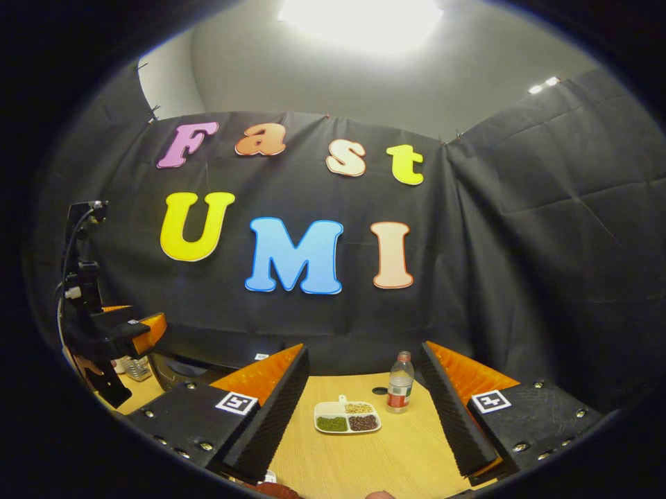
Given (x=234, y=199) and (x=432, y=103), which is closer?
(x=234, y=199)

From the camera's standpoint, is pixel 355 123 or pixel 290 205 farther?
pixel 355 123

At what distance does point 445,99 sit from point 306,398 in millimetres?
2017

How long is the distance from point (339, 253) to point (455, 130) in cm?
135.7

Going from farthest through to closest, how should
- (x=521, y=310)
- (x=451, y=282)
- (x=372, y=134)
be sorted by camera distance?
(x=372, y=134) → (x=451, y=282) → (x=521, y=310)

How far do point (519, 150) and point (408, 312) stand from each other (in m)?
0.997

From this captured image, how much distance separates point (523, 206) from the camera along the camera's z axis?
0.657 metres

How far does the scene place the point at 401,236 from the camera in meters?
0.867

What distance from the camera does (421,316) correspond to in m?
0.787

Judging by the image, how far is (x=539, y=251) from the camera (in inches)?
22.31

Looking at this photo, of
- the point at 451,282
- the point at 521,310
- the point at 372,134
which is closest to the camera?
the point at 521,310

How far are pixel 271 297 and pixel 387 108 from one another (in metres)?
1.523

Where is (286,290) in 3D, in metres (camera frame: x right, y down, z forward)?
(-0.163, 0.158, 0.754)

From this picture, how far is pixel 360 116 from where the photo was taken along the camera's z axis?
123.9cm

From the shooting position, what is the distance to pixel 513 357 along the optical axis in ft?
1.812

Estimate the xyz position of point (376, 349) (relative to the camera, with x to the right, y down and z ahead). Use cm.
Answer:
(14.6, 41.1, 72.2)

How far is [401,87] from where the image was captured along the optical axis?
114.2 cm

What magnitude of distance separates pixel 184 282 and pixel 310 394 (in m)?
0.627

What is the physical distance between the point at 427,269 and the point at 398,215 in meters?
0.285

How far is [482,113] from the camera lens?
3.363 ft

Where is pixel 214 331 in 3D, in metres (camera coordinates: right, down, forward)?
(-0.447, 0.330, 0.683)

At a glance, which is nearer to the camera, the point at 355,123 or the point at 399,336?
the point at 399,336

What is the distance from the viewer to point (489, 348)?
2.126ft
